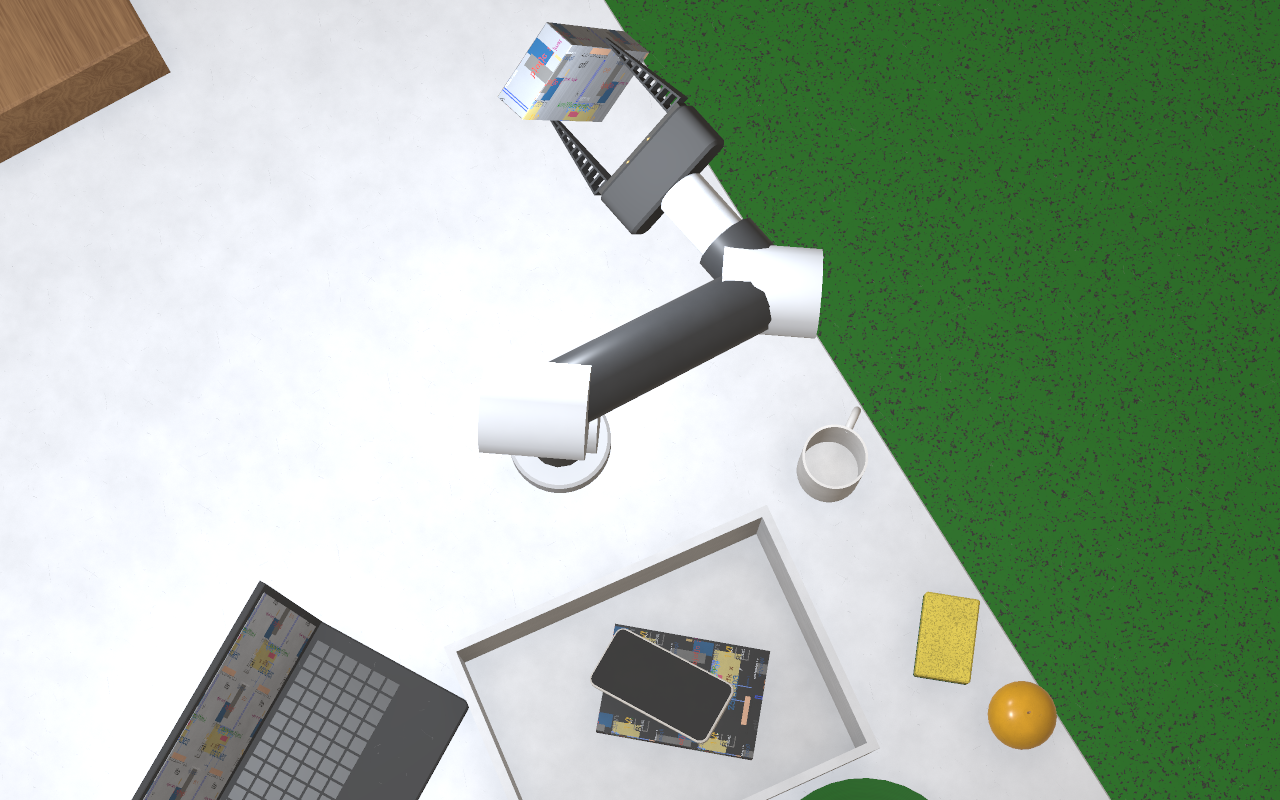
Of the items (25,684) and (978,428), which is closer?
(25,684)

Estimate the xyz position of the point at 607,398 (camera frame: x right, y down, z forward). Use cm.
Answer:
(-3.2, -0.1, 194.5)

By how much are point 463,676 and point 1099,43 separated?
1.85 m

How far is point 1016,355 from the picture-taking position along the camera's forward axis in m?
3.36

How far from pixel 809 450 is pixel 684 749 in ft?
1.27

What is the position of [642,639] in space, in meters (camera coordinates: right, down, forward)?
(0.003, 0.278, 2.327)

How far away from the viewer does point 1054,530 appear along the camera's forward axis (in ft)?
10.81

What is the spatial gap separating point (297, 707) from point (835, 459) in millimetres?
703

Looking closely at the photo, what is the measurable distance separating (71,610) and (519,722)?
1.804ft

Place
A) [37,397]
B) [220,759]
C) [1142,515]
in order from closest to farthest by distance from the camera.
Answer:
1. [220,759]
2. [37,397]
3. [1142,515]

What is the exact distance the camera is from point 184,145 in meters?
2.52

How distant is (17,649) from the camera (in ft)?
7.78

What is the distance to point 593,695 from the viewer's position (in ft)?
7.73

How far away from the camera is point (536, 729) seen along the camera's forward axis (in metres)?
2.35

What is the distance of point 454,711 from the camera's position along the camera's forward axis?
234.3 centimetres

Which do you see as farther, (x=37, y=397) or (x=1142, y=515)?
(x=1142, y=515)

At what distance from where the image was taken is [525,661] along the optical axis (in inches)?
93.16
